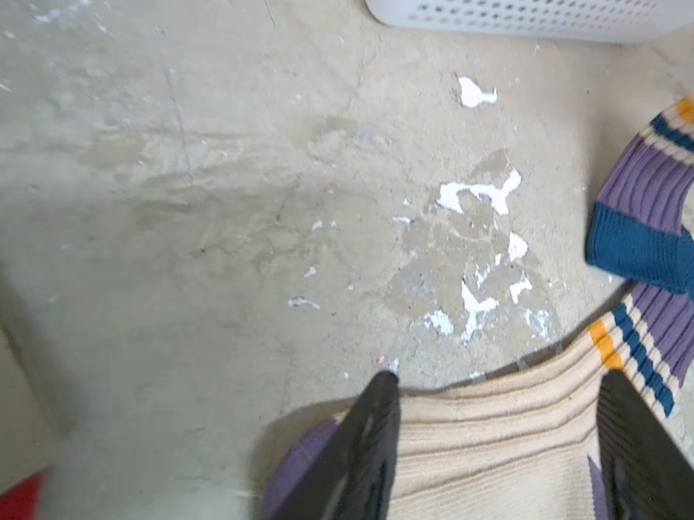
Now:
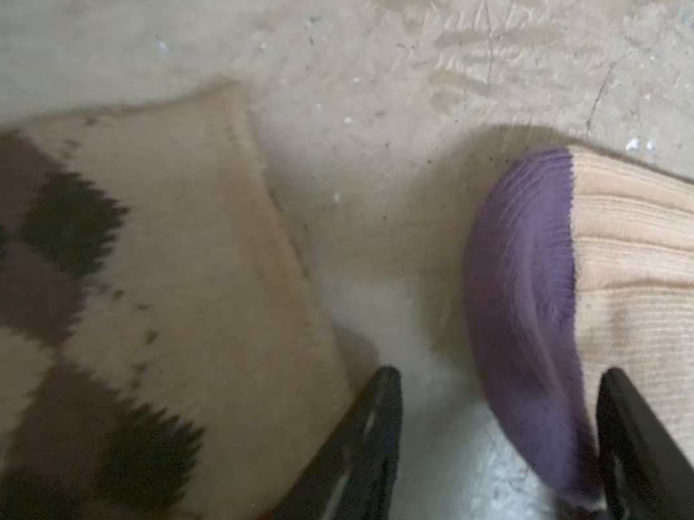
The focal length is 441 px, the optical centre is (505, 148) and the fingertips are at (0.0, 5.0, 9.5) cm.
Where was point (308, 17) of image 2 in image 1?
[31, 186]
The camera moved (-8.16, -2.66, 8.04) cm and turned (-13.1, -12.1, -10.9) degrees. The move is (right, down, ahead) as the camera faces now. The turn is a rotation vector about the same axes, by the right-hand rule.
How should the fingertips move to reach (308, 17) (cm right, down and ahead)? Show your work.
Match in image 1: (31, 186)
Lens distortion: small
Without the rotation = (31, 186) rotated by (13.1, 12.1, 10.9) degrees = (197, 17)
Shift in x = 197 − 308 = -111 px
Pixels from centre = 197 − 505 = -308 px
Depth = (focal length × move right − pixels from centre × move ahead) ÷ shift = (441 × (-8.16) − (-308) × 8.04) ÷ (-111) = (-3598.56 − (-2476.32)) ÷ (-111) = -1122.24 ÷ (-111) = 10.1 cm
Right of the camera ≈ -4.5 cm
Down from the camera ≈ -2.8 cm
Offset = (right, down, depth) − fingertips = (-4.5, -2.8, 10.1) − (0.0, 5.0, 9.5) = (-4.5, -7.8, 0.6) cm
Between the fingers? no
